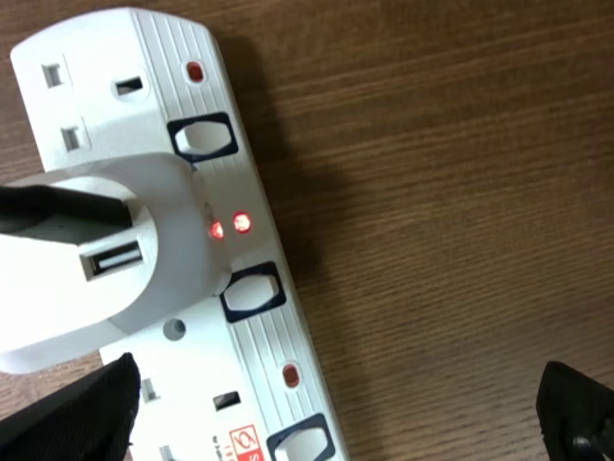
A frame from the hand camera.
### Should the TCP slide left or right to align with the white adapter?
left

